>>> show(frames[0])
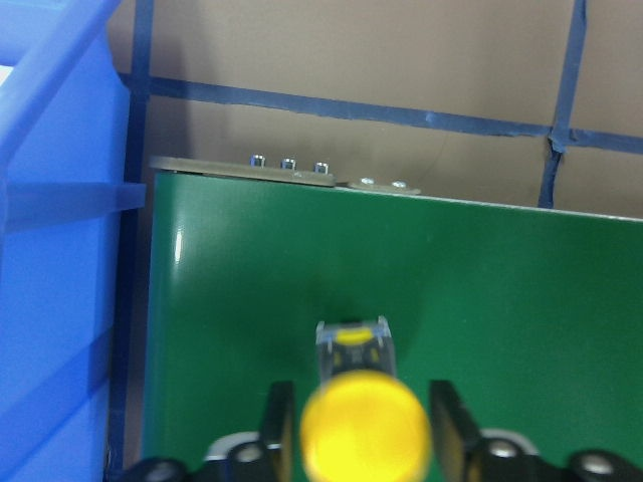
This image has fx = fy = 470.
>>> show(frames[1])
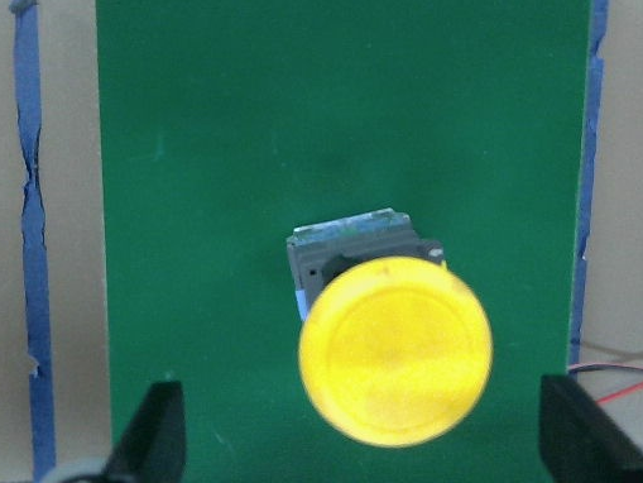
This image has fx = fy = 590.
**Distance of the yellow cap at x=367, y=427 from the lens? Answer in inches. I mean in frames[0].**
5.8 inches

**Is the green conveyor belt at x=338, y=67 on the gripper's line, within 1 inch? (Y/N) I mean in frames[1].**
N

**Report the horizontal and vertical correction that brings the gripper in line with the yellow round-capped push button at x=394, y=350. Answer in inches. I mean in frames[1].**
right 0.2 inches, up 0.9 inches

